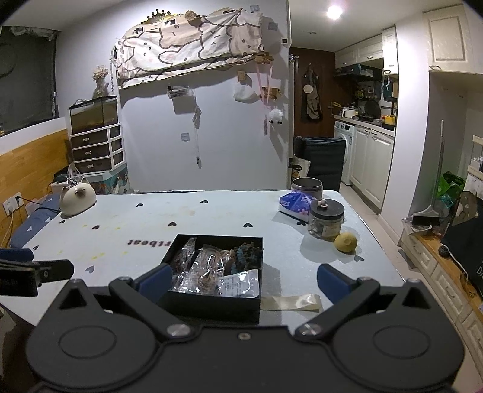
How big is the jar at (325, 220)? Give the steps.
Physical size ≈ 11.4 cm
Edges: (322, 239), (329, 198)
Size in pixels = √((329 − 322)² + (239 − 198)²) = 42 px
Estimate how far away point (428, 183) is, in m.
1.337
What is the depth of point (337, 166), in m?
1.486
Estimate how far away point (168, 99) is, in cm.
124.3
